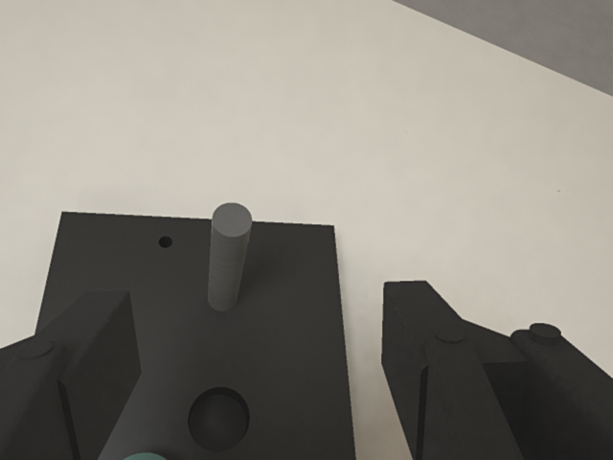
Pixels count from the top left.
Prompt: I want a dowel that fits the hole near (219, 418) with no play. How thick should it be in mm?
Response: Roughly 22 mm

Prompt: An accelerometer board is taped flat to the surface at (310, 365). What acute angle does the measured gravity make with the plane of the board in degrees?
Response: Roughly 90°

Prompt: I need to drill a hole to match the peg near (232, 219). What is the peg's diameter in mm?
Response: Roughly 12 mm

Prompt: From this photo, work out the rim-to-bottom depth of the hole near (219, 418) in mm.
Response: Roughly 15 mm

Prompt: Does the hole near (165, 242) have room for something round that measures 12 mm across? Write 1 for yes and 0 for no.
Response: 0

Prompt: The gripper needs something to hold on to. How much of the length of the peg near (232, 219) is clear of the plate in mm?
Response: Roughly 64 mm

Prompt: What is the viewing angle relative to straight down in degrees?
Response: Roughly 31°

